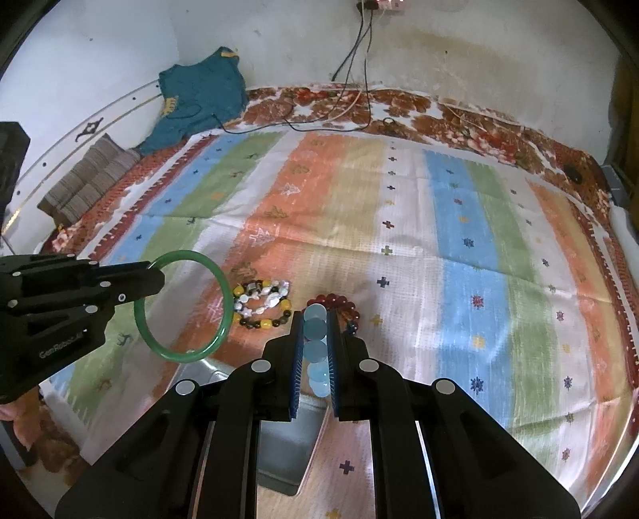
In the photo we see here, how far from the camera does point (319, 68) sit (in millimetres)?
761

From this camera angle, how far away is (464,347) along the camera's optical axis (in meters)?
0.250

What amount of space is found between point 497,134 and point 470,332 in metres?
0.749

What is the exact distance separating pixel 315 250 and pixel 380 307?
0.410 ft

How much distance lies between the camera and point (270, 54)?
2.447 ft

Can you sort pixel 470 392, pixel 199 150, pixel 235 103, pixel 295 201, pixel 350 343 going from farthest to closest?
pixel 235 103 → pixel 199 150 → pixel 295 201 → pixel 470 392 → pixel 350 343

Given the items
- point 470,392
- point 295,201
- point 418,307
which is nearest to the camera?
point 470,392

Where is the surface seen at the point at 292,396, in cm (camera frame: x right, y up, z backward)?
(-0.8, -4.2, -6.7)

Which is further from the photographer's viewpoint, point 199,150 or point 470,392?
point 199,150

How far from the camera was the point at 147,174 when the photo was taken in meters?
0.565

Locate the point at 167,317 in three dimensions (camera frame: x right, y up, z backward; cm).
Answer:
(-20.5, -7.6, -28.2)

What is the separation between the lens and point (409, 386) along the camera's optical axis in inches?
2.63

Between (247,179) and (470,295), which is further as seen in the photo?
(247,179)

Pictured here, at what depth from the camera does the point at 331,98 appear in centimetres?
75.8

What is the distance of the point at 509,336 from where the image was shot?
9.78 inches

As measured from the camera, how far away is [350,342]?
93mm

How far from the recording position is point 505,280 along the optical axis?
301mm

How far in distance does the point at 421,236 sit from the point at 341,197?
15.9cm

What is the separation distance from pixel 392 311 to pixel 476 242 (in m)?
0.208

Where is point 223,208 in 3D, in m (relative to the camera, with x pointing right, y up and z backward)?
(-0.178, 0.098, -0.425)

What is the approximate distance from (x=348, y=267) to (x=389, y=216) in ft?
0.417

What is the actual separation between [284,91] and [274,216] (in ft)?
2.431

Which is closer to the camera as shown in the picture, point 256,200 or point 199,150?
point 256,200
